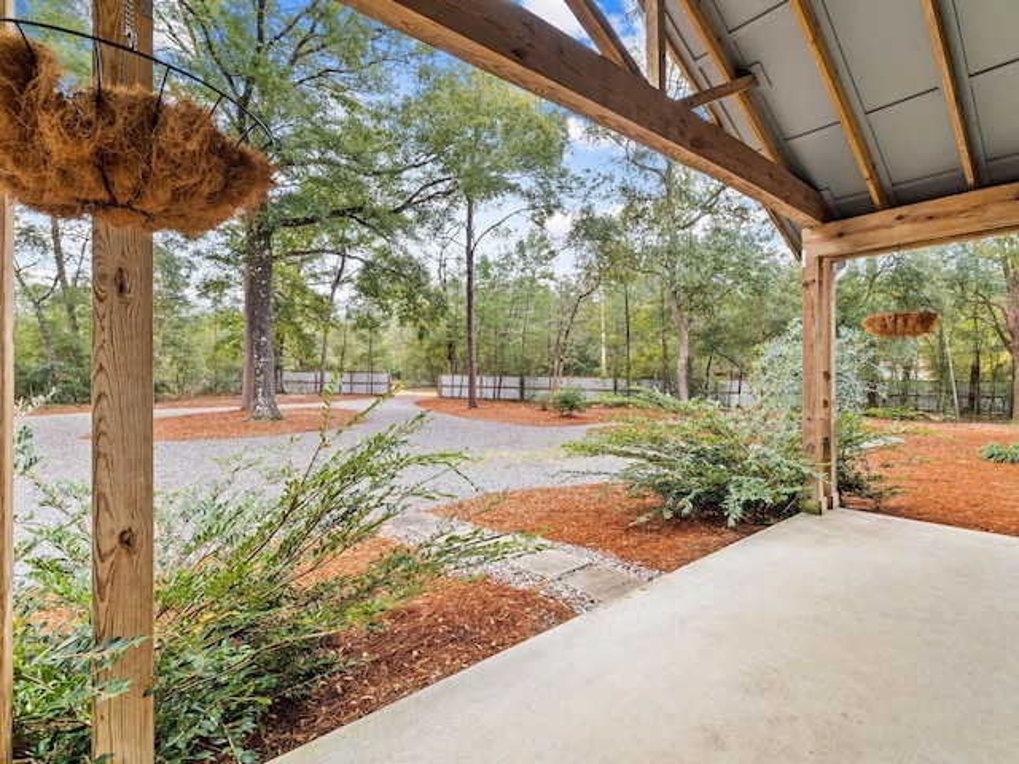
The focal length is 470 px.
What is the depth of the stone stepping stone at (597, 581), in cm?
205.3
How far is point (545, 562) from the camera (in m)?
2.264
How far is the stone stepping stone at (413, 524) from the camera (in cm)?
293.9
